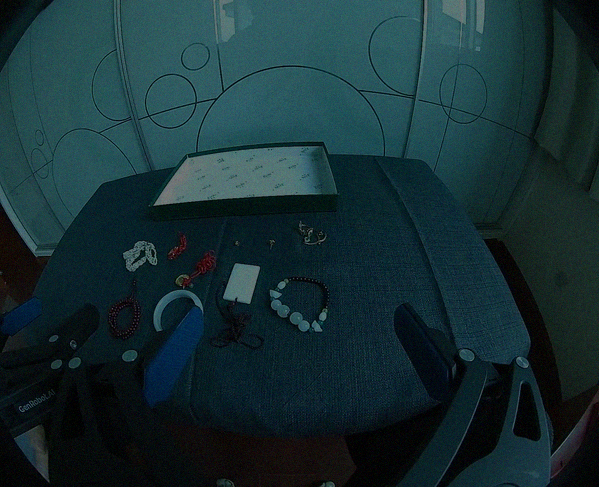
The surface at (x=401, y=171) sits eighteen inches from the camera.
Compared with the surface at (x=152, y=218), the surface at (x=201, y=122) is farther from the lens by four inches.
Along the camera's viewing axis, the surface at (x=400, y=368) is seven inches out.
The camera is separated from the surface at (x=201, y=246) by twelve inches.
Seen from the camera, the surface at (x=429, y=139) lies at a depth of twenty-one inches.
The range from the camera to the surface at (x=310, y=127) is twenty inches.
